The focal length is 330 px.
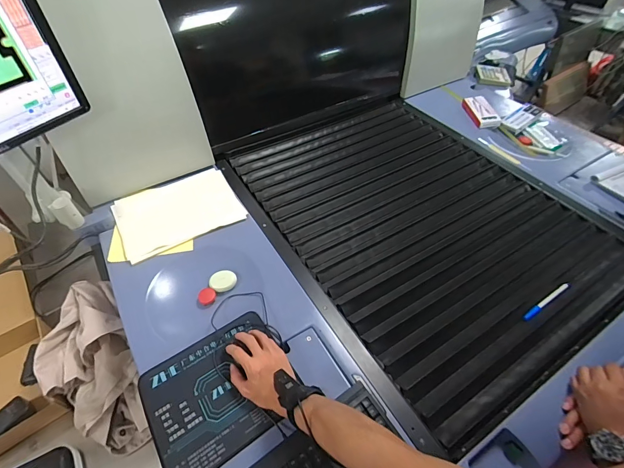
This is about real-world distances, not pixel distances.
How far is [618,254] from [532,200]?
0.220m

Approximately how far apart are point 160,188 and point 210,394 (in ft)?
1.978

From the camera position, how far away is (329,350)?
67.2 cm

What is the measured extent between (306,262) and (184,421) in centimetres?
39.7

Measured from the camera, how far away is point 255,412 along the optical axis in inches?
23.14

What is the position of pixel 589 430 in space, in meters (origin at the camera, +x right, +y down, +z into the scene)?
(0.452, 0.320, 0.600)

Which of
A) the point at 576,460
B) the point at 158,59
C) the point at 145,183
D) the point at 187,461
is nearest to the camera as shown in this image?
the point at 187,461

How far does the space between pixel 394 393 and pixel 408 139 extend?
2.661 feet

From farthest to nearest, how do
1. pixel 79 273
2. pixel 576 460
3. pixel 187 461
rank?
pixel 79 273, pixel 576 460, pixel 187 461

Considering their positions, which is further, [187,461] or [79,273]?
[79,273]

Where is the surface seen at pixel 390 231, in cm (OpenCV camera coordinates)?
(20.0, -0.7, 88.9)

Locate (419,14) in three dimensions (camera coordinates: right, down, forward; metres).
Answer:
(0.355, -0.733, 1.107)

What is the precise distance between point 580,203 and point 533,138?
0.993 ft

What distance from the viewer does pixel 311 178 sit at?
1020mm

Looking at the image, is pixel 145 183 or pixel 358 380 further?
pixel 145 183

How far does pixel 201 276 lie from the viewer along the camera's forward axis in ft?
2.534

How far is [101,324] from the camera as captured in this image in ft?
2.538

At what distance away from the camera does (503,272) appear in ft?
2.619

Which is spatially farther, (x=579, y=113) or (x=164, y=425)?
(x=579, y=113)

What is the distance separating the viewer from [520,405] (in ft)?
2.111

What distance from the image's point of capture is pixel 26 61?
21.56 inches

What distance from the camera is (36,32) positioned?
1.769 ft

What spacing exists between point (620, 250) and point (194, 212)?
108.9cm
